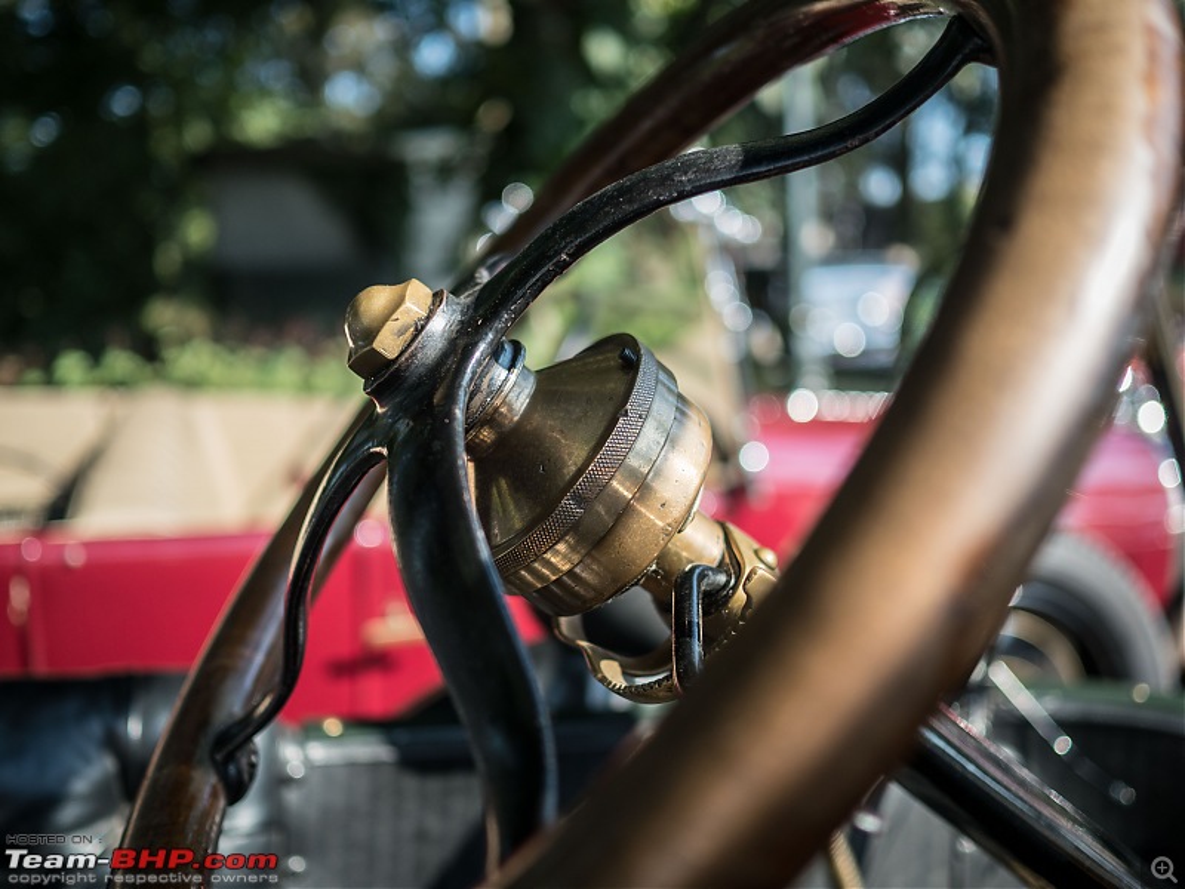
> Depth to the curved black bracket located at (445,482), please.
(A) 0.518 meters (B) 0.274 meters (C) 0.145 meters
A
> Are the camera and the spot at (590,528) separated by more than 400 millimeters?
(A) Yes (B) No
A
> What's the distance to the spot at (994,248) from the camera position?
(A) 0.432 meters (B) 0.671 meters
A
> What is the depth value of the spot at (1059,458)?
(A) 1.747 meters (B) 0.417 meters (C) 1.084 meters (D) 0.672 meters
B
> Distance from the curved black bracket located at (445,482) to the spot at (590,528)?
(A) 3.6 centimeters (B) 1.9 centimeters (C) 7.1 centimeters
C
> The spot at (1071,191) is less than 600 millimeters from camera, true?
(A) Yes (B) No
A
